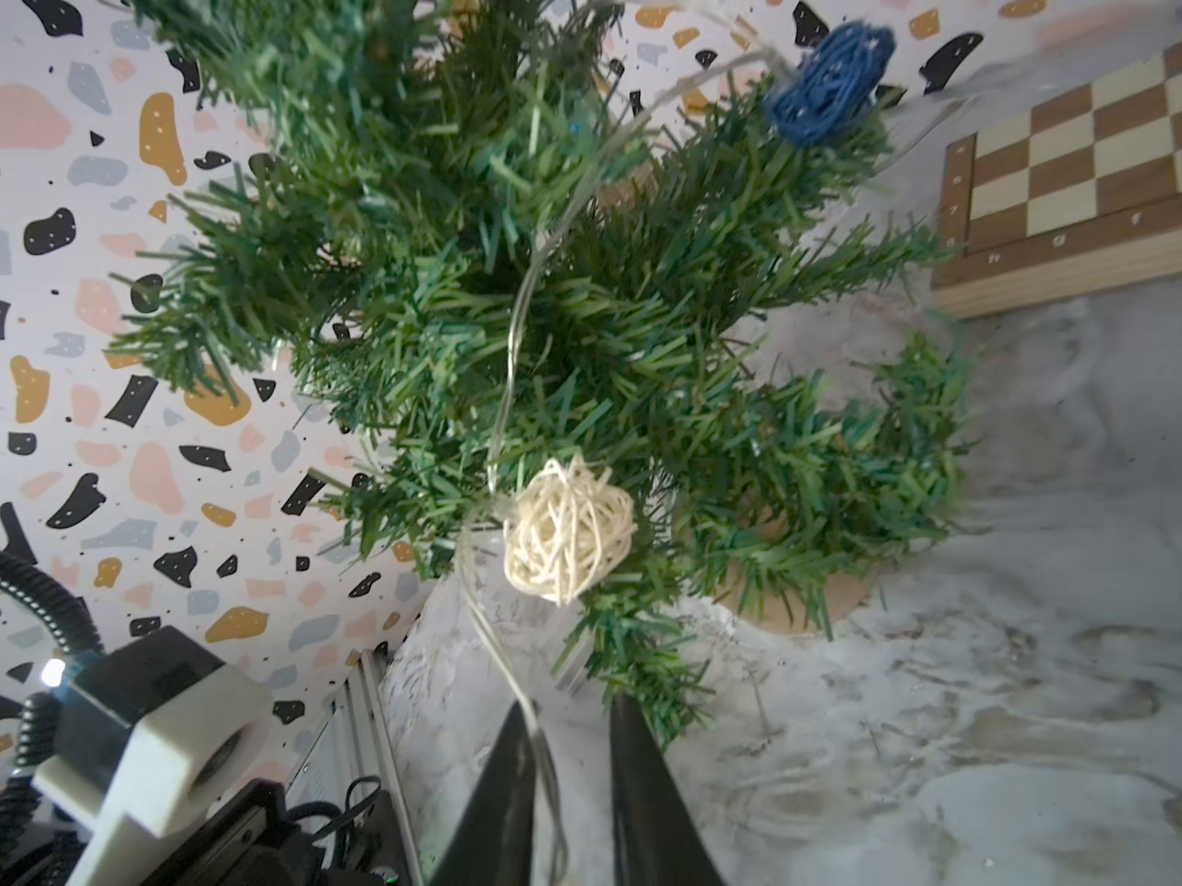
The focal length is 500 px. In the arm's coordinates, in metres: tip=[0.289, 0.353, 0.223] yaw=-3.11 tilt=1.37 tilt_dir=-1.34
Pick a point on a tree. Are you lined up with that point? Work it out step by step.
Tree: at (459, 173)
Spot straight below the gripper: (940, 881)
Gap right in the picture ≈ 0.021 m, ignoring height (the point only appears left of the landing spot because of the viewpoint)
Gap up in the picture ≈ 0.099 m
Picture right, in the arm's axes = (cos(yaw), sin(yaw)) = (cos(-3.11), sin(-3.11)) = (-1.000, -0.032)
Picture up, in the arm's axes = (-sin(yaw), cos(yaw)) = (0.032, -1.000)
Move = gap right × picture right + gap up × picture up = 0.021 × (-1.000, -0.032) + 0.099 × (0.032, -1.000) = (-0.018, -0.100) m
New position = tip + move = (0.289, 0.353) + (-0.018, -0.100) = (0.271, 0.253) m
Distance to move = √((-0.018)² + (-0.100)²) = 0.102 m
Lined up (within 0.02 m)? 0.102 ≥ 0.02, so no
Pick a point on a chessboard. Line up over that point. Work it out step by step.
Chessboard: at (1118, 186)
Spot straight below the gripper: (940, 881)
Gap right in the picture ≈ 0.206 m
Gap up in the picture ≈ 0.223 m
Picture right, in the arm's axes = (cos(yaw), sin(yaw)) = (cos(-3.11), sin(-3.11)) = (-1.000, -0.032)
Picture up, in the arm's axes = (-sin(yaw), cos(yaw)) = (0.032, -1.000)
Move = gap right × picture right + gap up × picture up = 0.206 × (-1.000, -0.032) + 0.223 × (0.032, -1.000) = (-0.199, -0.230) m
New position = tip + move = (0.289, 0.353) + (-0.199, -0.230) = (0.090, 0.123) m
Distance to move = √((-0.199)² + (-0.230)²) = 0.304 m
Already lined up (within 0.02 m)? 0.304 ≥ 0.02, so no
